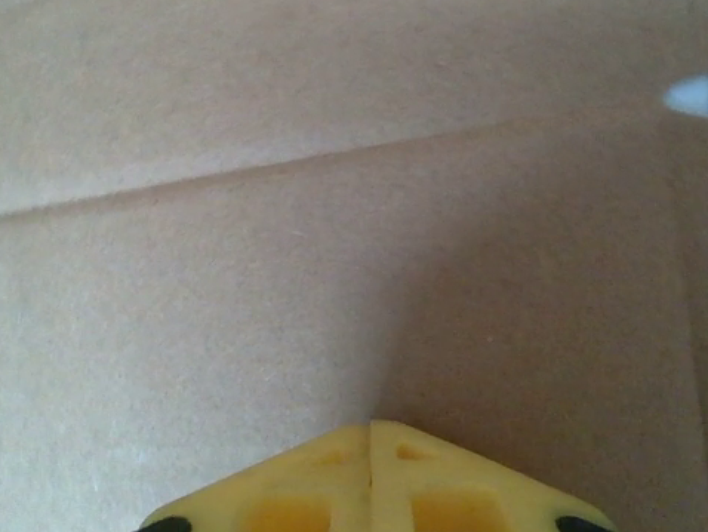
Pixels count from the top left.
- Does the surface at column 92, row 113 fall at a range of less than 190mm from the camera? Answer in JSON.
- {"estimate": true}
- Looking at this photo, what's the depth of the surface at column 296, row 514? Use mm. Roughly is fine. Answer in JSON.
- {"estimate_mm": 73}
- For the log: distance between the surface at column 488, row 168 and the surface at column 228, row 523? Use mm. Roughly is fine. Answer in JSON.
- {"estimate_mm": 60}
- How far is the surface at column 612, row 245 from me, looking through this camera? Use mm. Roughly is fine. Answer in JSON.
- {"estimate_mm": 84}
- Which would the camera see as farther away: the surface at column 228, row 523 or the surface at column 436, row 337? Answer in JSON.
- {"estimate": "surface at column 436, row 337"}
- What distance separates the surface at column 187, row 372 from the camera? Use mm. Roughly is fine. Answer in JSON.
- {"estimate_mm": 109}
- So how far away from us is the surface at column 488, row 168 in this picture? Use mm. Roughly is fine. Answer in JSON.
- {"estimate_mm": 88}
